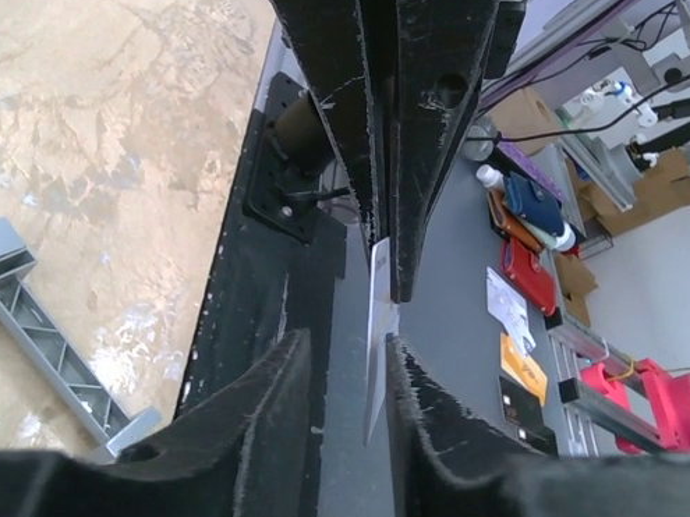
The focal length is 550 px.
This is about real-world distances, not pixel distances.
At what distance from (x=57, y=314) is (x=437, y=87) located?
0.272 meters

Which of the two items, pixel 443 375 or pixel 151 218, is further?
pixel 443 375

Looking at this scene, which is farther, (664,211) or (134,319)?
(664,211)

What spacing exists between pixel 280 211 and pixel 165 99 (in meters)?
0.131

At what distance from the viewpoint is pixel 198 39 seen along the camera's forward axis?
51.7 centimetres

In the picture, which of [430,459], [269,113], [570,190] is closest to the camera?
[430,459]

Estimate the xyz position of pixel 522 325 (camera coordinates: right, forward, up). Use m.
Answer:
(0.236, 0.712, -0.089)

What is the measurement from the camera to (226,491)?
6.1 cm

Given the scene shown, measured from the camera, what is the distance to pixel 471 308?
2.091ft

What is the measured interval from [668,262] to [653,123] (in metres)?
1.455

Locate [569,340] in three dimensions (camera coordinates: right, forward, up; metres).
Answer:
(0.333, 0.786, -0.122)

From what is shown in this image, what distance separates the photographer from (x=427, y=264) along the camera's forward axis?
61.2 centimetres

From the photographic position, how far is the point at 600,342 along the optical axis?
32.48 inches

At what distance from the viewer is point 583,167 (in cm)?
143.7

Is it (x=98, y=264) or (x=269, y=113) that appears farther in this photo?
(x=269, y=113)

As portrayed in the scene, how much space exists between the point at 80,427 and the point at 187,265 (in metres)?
0.132

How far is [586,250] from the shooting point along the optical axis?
111.44 inches

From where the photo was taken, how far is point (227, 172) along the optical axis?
0.467 metres

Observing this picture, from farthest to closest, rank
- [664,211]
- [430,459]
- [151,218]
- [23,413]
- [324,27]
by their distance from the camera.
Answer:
[664,211] > [151,218] > [23,413] > [324,27] > [430,459]

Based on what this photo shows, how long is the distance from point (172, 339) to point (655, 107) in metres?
1.393

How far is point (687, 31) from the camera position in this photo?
599 millimetres

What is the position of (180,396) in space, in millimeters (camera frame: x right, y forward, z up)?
(-102, 345, -86)

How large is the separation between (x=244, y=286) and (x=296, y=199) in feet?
0.368
